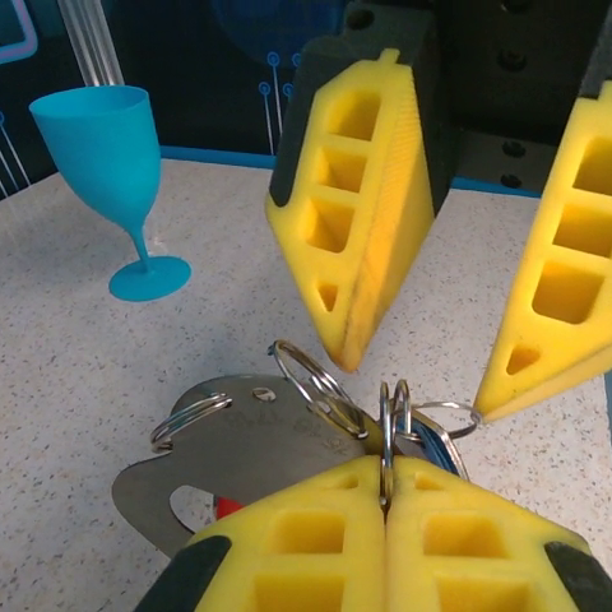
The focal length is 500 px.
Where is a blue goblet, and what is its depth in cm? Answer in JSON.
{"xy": [97, 130], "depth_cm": 35.0}
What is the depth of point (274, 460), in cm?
12.9
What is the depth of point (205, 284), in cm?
46.7
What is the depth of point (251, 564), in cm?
6.0
